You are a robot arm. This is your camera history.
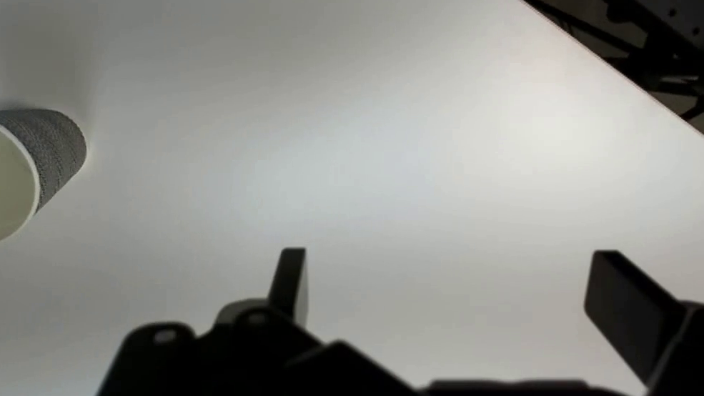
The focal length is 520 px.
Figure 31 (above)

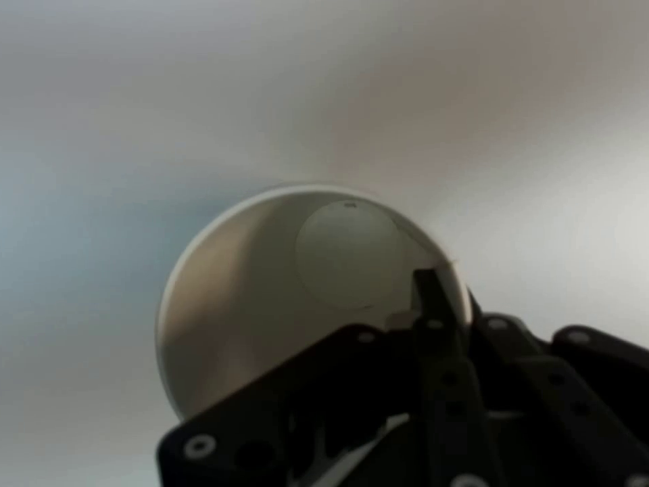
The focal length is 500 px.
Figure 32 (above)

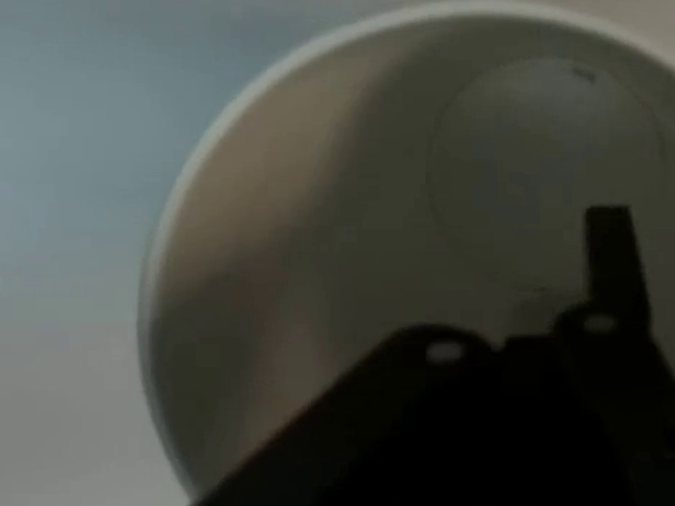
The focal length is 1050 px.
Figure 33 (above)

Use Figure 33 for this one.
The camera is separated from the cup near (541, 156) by 23.9 centimeters.
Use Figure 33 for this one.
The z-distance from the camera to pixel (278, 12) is 26.8 centimeters.
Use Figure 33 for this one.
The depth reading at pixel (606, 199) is 24.1 centimeters.
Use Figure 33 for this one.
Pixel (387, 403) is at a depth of 11.3 centimeters.
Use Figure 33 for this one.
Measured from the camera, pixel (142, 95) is 28.3 centimeters away.
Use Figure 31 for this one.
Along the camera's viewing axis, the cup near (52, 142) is 38.4 centimeters out.
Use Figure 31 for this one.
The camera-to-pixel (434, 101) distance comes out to 48.7 centimeters.
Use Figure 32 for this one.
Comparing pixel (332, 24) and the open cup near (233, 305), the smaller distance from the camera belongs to the open cup near (233, 305).
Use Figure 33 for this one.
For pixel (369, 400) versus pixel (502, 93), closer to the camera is pixel (369, 400).
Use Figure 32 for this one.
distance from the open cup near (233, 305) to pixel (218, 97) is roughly 14.4 centimeters
